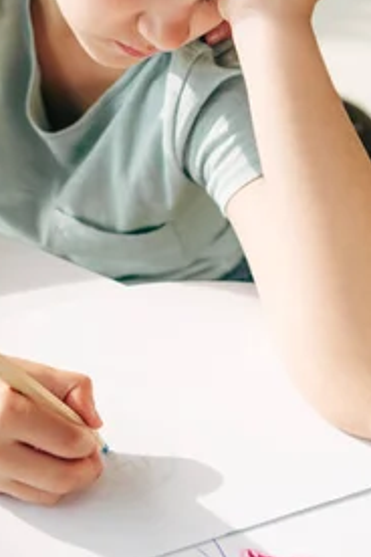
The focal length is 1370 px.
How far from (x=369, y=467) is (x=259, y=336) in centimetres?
12

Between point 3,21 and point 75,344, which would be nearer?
point 75,344

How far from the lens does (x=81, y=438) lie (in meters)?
0.66

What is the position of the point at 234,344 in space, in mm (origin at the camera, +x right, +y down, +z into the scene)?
(28, 37, 779)

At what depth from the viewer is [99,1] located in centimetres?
80

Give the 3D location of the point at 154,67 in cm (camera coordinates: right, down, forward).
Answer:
(-2, -14, 94)

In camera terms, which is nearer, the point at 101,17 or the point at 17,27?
the point at 101,17

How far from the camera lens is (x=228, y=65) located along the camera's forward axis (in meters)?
0.93

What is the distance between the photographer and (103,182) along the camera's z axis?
995 mm

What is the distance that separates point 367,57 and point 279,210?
5.40ft

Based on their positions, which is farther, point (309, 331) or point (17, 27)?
point (17, 27)

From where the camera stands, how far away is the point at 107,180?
0.99 metres

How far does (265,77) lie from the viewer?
30.9 inches

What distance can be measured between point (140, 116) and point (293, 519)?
0.39 m

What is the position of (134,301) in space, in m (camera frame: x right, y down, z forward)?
(-0.03, 0.01, 0.80)

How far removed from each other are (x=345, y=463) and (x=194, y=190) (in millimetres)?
342

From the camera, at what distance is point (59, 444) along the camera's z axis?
2.14 ft

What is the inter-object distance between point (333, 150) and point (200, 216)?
26cm

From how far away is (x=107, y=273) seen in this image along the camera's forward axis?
1.04 m

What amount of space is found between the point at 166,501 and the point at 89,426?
0.05 m

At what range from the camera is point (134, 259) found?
1030mm
